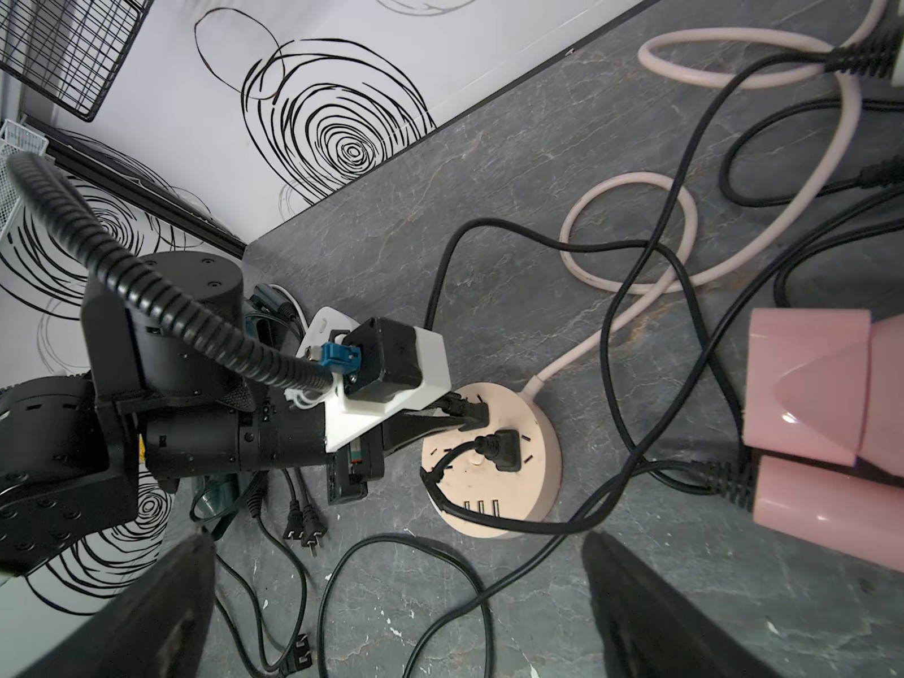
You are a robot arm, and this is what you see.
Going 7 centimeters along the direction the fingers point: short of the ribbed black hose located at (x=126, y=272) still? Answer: no
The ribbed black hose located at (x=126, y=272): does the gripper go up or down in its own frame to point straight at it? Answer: For pointing at the ribbed black hose located at (x=126, y=272), the required vertical shift in the tool frame is up.
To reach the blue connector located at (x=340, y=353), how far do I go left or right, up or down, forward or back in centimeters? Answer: The move is 2.8 centimeters left, 0.6 centimeters up and 8.5 centimeters forward.
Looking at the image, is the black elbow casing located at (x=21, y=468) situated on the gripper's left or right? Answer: That's left.
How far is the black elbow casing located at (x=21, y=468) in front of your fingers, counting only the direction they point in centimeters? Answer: The black elbow casing located at (x=21, y=468): 6.0 centimeters.
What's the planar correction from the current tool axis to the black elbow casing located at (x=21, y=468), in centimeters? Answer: Aligning the claw with the black elbow casing located at (x=21, y=468) in the gripper's frame takes 16.8 centimeters left and 3.4 centimeters down.
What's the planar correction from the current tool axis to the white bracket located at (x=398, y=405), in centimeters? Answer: Aligning the claw with the white bracket located at (x=398, y=405) in the gripper's frame takes 0.3 centimeters left and 2.5 centimeters down.
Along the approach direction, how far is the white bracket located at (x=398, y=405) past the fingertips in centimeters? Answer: 9.3 centimeters.
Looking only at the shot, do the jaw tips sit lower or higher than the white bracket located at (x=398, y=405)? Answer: In the shot, the jaw tips appear lower than the white bracket located at (x=398, y=405).
